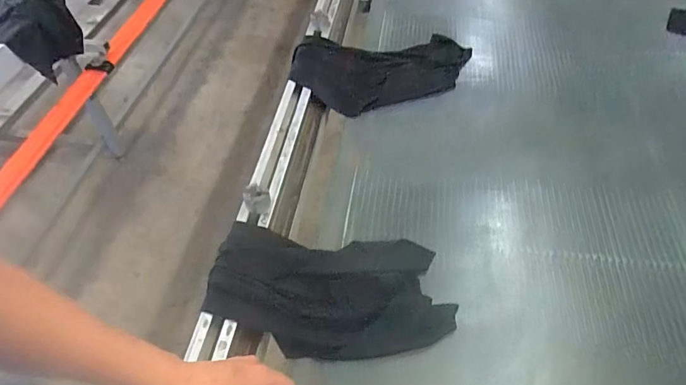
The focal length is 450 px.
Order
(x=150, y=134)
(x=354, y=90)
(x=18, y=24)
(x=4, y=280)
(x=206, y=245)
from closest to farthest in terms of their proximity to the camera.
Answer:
(x=4, y=280) → (x=354, y=90) → (x=18, y=24) → (x=206, y=245) → (x=150, y=134)

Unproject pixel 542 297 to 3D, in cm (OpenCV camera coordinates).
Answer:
(27.3, 14.4, 62.2)

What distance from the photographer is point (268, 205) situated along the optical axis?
0.678 m

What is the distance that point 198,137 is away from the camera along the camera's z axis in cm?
197.9

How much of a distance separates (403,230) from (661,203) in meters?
0.416

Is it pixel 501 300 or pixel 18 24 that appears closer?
pixel 501 300

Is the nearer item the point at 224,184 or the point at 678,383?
the point at 678,383

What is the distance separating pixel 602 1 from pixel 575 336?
3.734 feet

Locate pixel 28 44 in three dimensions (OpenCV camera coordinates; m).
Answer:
(-0.713, -0.335, 1.030)

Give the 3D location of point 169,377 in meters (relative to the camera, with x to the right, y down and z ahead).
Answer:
(-0.165, 0.177, 0.434)

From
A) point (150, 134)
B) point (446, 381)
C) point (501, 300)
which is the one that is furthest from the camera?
point (150, 134)

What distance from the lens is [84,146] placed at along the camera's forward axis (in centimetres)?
176.9

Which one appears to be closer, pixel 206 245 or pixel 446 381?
pixel 446 381

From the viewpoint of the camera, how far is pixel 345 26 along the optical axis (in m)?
1.167

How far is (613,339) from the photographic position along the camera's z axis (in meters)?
0.595

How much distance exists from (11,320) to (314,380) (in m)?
0.326

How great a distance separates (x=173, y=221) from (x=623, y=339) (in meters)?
1.463

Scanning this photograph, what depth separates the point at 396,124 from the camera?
2.874 feet

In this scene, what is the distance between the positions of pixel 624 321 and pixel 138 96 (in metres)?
2.019

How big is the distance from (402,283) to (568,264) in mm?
251

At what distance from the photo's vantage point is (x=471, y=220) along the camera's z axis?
71.1 cm

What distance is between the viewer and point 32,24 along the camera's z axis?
42.24 inches

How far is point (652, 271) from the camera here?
65.3cm
